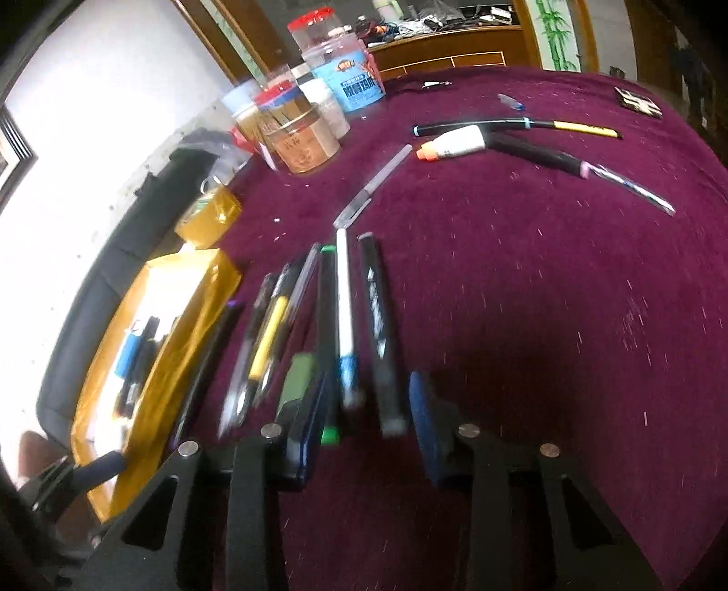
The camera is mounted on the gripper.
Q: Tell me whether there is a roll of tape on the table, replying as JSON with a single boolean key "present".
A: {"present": true}
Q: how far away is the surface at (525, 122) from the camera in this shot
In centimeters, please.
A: 22.5 cm.
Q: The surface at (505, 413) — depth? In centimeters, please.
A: 12.0 cm.
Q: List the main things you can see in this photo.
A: There are pens and markers, a box with some pens in it, a roll of tape, several plastic containers and a cloth-covered table, with gripper fingers in the foreground.
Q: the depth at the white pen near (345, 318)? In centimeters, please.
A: 18.4 cm.
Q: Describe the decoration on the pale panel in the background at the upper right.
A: It has a green bamboo design on it.
